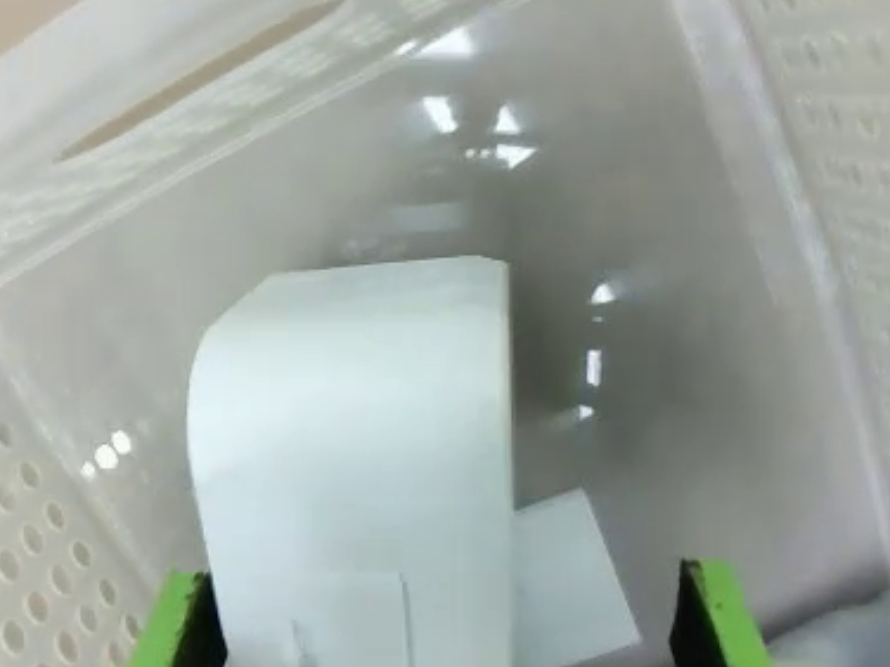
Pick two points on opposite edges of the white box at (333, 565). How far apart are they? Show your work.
Real size: about 4.6 cm
Edges: (211, 568), (512, 562)
Size in the image = sqrt((512 - 211)^2 + (568 - 562)^2) = 301 px
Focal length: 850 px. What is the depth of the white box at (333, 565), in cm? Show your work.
Depth = focal length * real size / size in the image = 850 * 4.6 / 301 = 13.0 cm
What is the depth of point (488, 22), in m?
0.168
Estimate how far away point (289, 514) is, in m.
0.122
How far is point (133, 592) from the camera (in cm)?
20.9
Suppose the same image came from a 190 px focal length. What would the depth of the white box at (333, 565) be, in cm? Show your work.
Depth = focal length * real size / size in the image = 190 * 4.6 / 301 = 2.9 cm
